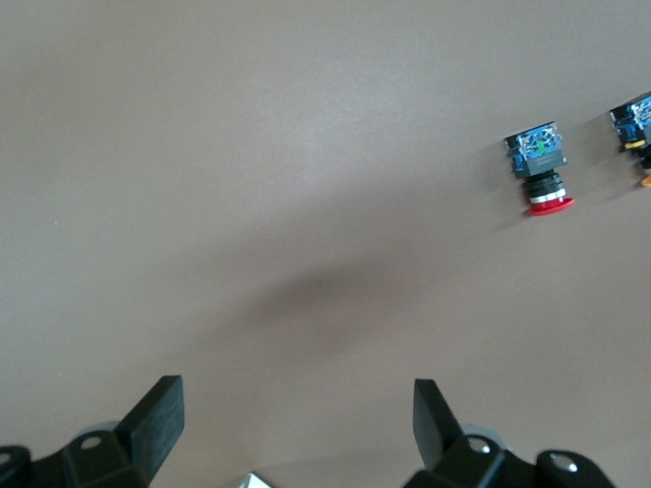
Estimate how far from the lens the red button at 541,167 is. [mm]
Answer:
342 mm
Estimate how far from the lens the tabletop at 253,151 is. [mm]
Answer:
372 mm
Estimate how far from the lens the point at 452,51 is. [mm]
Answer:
351 mm
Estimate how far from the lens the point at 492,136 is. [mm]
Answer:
365 mm
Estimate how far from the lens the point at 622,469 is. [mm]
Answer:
430 mm
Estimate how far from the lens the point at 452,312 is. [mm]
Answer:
399 mm
